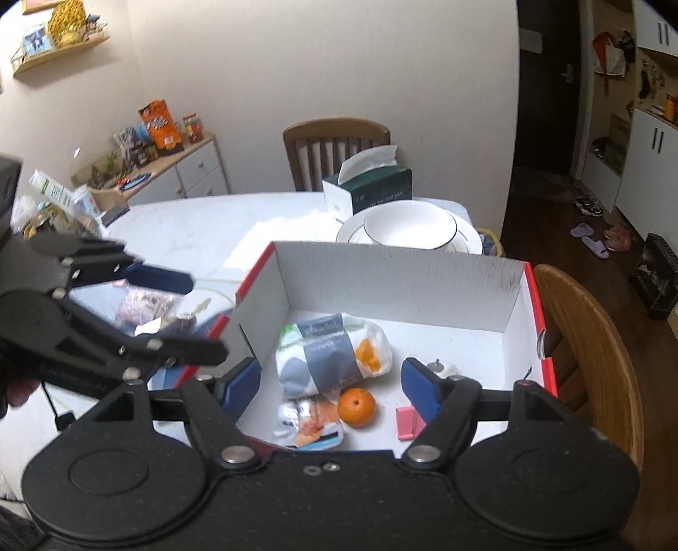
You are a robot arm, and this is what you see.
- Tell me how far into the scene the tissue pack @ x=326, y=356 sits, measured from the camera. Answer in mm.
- 282 millimetres
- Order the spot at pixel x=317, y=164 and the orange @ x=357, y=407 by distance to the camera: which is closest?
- The orange @ x=357, y=407
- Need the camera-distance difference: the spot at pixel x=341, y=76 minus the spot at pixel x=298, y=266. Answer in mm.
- 630 millimetres
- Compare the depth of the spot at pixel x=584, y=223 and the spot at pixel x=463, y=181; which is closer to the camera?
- The spot at pixel x=463, y=181
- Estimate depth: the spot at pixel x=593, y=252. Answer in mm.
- 1473 millimetres
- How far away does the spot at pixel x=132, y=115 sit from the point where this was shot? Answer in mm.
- 1083 millimetres
